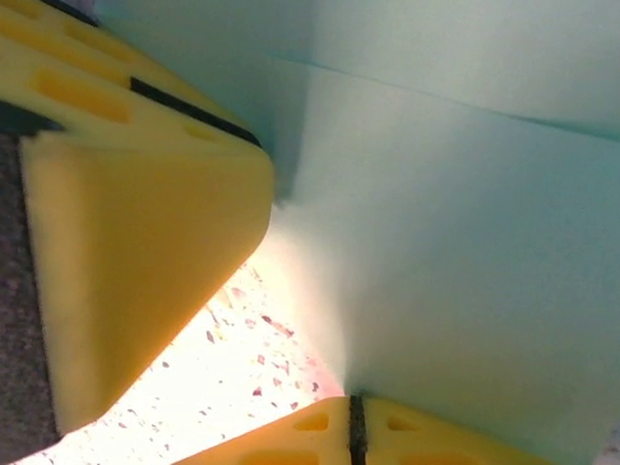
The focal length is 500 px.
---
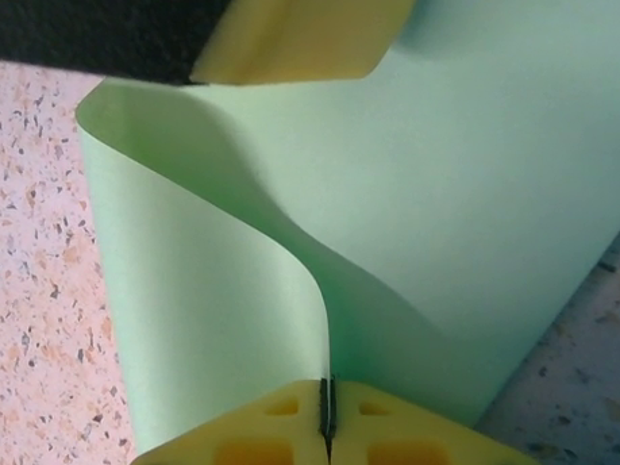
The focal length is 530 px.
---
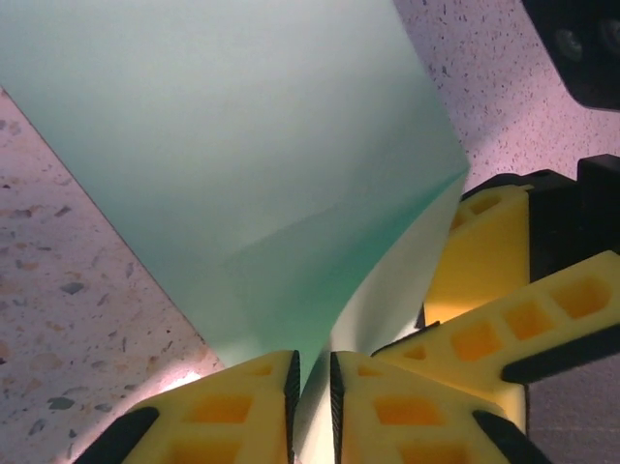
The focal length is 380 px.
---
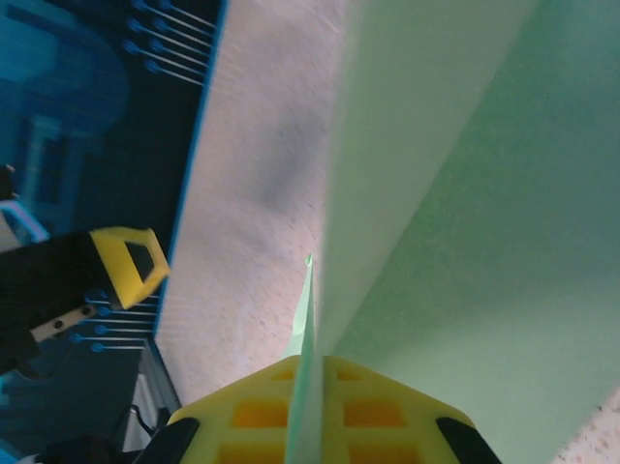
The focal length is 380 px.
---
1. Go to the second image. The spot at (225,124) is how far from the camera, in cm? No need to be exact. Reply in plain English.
10cm.
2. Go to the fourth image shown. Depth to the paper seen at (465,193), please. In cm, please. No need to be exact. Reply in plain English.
I'd estimate 21cm.
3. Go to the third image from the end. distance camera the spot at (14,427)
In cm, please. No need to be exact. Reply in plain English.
Around 14cm.
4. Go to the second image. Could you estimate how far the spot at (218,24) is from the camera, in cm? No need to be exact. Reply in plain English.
About 5cm from the camera.
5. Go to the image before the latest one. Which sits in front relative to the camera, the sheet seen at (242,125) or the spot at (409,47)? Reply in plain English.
Looks like the sheet seen at (242,125).
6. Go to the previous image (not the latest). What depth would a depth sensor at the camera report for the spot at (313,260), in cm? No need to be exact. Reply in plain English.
13cm or so.
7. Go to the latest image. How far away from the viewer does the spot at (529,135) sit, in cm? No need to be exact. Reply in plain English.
It's about 18cm away.
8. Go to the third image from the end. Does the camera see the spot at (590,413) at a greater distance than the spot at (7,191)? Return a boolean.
false
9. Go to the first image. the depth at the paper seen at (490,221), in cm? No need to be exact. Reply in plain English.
I'd estimate 7cm.
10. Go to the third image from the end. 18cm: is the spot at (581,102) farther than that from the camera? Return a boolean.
false
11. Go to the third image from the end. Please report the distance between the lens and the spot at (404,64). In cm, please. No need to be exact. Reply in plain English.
Roughly 9cm.
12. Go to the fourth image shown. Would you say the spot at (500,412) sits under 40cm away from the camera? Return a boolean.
true
